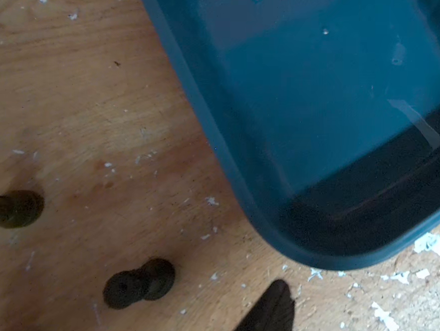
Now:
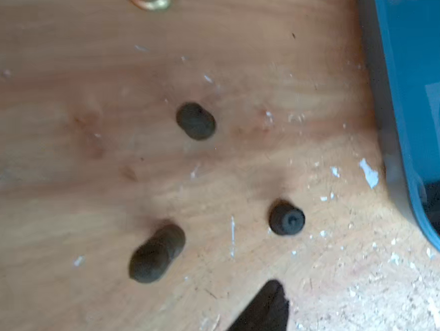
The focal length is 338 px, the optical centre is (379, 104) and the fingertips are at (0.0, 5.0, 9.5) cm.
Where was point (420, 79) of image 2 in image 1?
[287, 57]
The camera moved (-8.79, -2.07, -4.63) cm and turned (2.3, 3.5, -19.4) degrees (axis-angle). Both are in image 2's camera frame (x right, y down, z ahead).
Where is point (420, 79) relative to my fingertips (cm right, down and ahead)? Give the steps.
Same point in image 1: (287, 57)
Lens distortion: small
Without the rotation = (287, 57) rotated by (-2.3, -3.5, 19.4) degrees = (284, 38)
Disparity in x = 284 - 420 = -136 px
Pixels from centre = 284 - 379 = -95 px
Depth = (focal length * move right - pixels from centre * move ahead) / disparity = (338 * (-8.79) - (-95) * (-4.63)) / (-136) = (-2971.02 - 439.85) / (-136) = -3410.87 / (-136) = 25.1 cm
Right of the camera: about 3.0 cm
Down from the camera: about -1.7 cm
From the fingertips = (right, down, depth) - fingertips = (3.0, -1.7, 25.1) - (0.0, 5.0, 9.5) = (3.0, -6.7, 15.6) cm
Between the fingers? no
